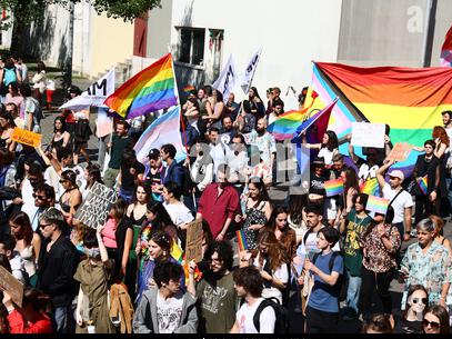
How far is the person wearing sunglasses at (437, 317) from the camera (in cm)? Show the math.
Opposite edges: (436, 304), (436, 333)
True size: about 21.9 cm
Apparent size = 333 - 304 = 29 px
Focal length: about 800 px
Depth = focal length * true size / apparent size = 800 * 21.9 / 29 = 604.1 cm
